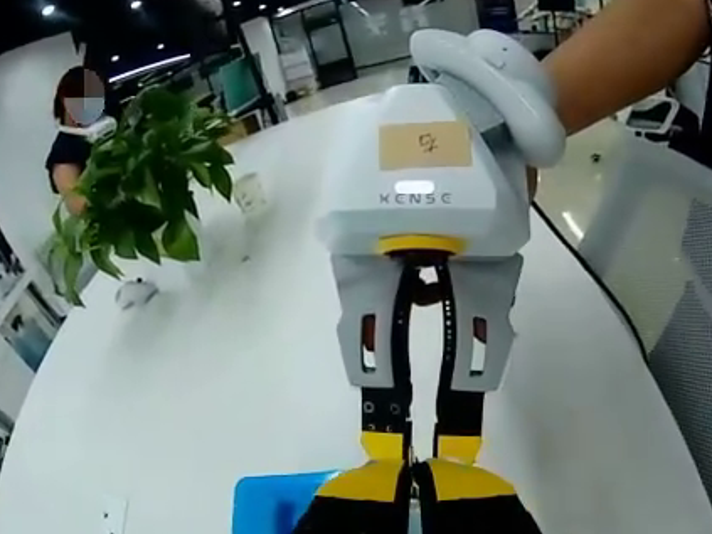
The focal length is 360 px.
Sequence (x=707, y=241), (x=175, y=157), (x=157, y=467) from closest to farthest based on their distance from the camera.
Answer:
(x=707, y=241) < (x=157, y=467) < (x=175, y=157)

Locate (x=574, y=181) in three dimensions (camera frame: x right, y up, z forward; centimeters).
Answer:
(134.7, 57.7, 189.3)

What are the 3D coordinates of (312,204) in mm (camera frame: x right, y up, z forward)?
(-87, 122, 691)

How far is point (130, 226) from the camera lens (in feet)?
1.478

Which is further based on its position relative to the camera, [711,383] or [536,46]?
[536,46]

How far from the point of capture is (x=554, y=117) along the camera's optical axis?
86mm

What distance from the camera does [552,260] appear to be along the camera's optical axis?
0.374 metres

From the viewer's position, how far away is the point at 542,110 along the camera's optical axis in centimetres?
8.5

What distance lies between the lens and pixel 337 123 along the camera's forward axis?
120.7cm

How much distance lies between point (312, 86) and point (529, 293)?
640.2cm

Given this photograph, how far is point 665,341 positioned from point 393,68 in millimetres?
6300

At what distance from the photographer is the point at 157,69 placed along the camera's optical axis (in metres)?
4.510

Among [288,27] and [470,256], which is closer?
[470,256]

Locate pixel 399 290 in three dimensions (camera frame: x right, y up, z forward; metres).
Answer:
(0.019, -0.010, 0.158)

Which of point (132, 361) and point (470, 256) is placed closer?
point (470, 256)

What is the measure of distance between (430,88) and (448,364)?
0.378 feet

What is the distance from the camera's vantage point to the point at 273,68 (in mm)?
5361

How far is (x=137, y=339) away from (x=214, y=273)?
18.9cm

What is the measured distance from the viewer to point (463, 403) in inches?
5.79

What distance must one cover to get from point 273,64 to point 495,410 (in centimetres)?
641.0

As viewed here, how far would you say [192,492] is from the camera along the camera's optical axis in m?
0.283

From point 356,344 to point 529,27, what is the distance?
5910 millimetres

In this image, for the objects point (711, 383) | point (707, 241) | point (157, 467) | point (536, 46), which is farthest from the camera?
point (536, 46)
